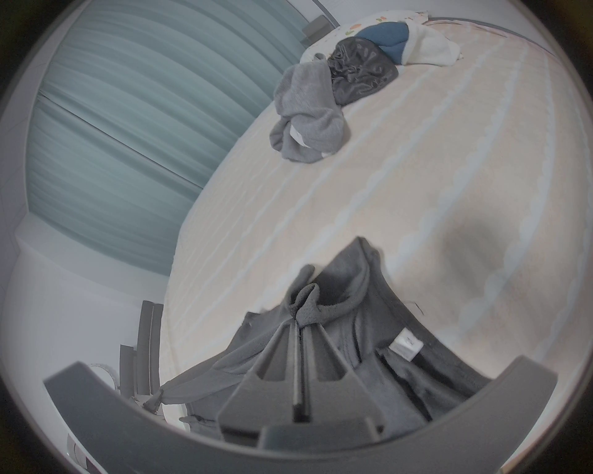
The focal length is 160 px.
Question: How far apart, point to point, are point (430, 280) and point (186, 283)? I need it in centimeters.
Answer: 66.9 cm

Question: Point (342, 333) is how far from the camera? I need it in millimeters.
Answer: 116 mm

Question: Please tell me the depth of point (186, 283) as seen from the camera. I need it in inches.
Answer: 20.0 in

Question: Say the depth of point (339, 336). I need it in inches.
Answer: 4.6 in

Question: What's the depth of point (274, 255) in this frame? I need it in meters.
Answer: 0.234 m

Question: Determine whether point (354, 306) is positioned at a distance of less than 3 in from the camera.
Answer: no

